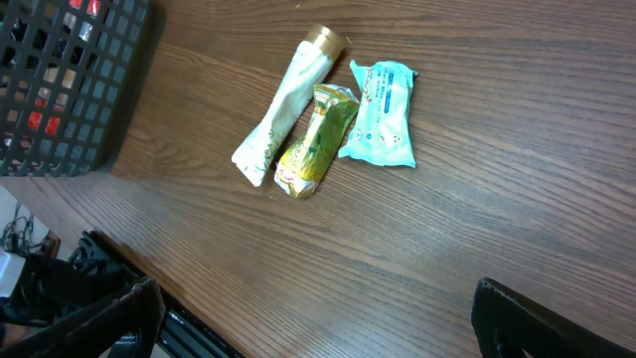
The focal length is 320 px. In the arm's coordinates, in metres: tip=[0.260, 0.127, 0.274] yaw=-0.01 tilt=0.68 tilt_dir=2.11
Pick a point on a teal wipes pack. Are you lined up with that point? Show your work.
Teal wipes pack: pixel (379, 142)
Going straight down, the gripper lands at: (417, 242)
Gap right in the image ~ -0.034 m
Gap up in the image ~ 0.110 m
Image right, in the arm's axes = (cos(yaw), sin(yaw)) = (cos(-0.01), sin(-0.01)) = (1.000, -0.010)
Image up, in the arm's axes = (-sin(yaw), cos(yaw)) = (0.010, 1.000)
Move = gap right * image right + gap up * image up = -0.034 * (1.000, -0.010) + 0.110 * (0.010, 1.000) = (-0.033, 0.110) m
New position = tip + move = (0.260, 0.127) + (-0.033, 0.110) = (0.227, 0.237) m
Distance to move = sqrt((-0.033)**2 + 0.110**2) = 0.115 m
Lined up (within 0.02 m)? 0.115 >= 0.02, so no
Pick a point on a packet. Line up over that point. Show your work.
Packet: pixel (308, 157)
Going straight down, the gripper lands at: (417, 242)
Gap right in the image ~ -0.111 m
Gap up in the image ~ 0.095 m
Image right, in the arm's axes = (cos(yaw), sin(yaw)) = (cos(-0.01), sin(-0.01)) = (1.000, -0.010)
Image up, in the arm's axes = (-sin(yaw), cos(yaw)) = (0.010, 1.000)
Move = gap right * image right + gap up * image up = -0.111 * (1.000, -0.010) + 0.095 * (0.010, 1.000) = (-0.110, 0.096) m
New position = tip + move = (0.260, 0.127) + (-0.110, 0.096) = (0.150, 0.223) m
Distance to move = sqrt((-0.110)**2 + 0.096**2) = 0.146 m
Lined up before the move (within 0.02 m)? 0.146 >= 0.02, so no
